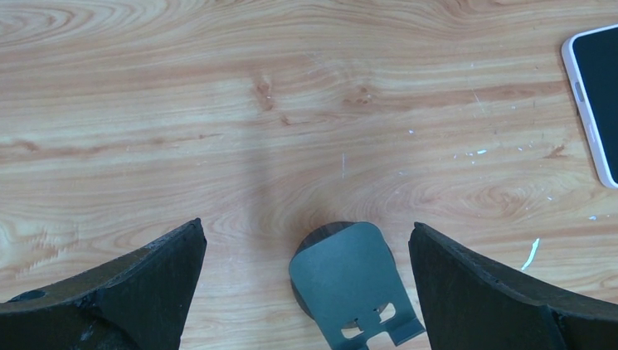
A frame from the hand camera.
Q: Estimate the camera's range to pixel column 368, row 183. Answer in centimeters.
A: roughly 32.7 centimeters
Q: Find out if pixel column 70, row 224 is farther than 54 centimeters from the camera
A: no
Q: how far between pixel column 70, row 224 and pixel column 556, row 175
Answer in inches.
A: roughly 17.6 inches
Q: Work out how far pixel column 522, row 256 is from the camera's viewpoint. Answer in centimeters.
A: roughly 33.0 centimeters
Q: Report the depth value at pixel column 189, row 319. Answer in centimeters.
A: roughly 30.8 centimeters
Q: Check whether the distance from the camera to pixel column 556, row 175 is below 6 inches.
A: no
